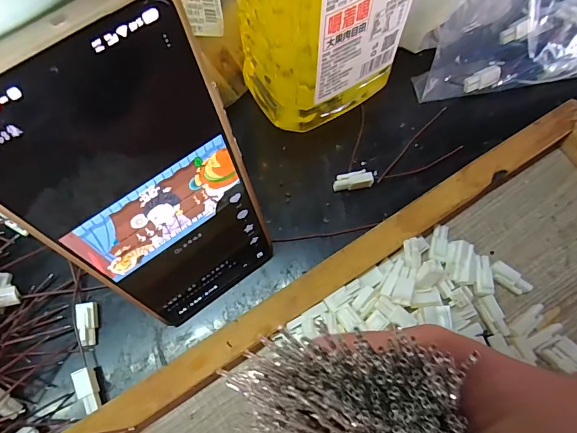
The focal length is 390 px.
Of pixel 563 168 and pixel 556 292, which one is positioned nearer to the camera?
pixel 556 292

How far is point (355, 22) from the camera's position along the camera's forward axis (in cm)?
20.9

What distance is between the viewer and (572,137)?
0.903ft

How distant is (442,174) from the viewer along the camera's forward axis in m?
0.276

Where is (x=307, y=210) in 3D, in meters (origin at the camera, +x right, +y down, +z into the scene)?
(0.013, -0.003, 0.266)

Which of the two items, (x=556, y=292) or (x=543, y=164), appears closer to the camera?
(x=556, y=292)

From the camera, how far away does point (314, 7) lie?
0.626 ft

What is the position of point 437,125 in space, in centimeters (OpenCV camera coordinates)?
(10.8, -6.4, 29.2)

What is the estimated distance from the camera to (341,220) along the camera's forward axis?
0.863 ft

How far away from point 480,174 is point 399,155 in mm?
55

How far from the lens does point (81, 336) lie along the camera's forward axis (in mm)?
226

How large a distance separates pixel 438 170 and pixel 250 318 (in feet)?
0.546

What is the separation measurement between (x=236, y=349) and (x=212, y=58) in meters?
0.186

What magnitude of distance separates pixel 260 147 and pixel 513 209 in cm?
17.8

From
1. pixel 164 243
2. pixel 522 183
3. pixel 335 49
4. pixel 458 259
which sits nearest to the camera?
pixel 164 243

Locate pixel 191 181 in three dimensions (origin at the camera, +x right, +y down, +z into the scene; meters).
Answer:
(-0.040, -0.013, 0.165)

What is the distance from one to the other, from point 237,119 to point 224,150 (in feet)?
0.406

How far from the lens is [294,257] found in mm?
253

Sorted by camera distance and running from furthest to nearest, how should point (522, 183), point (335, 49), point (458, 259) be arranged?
point (522, 183), point (458, 259), point (335, 49)

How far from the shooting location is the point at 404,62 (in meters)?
0.312

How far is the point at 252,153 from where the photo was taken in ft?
0.914

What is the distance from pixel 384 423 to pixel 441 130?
0.231 meters
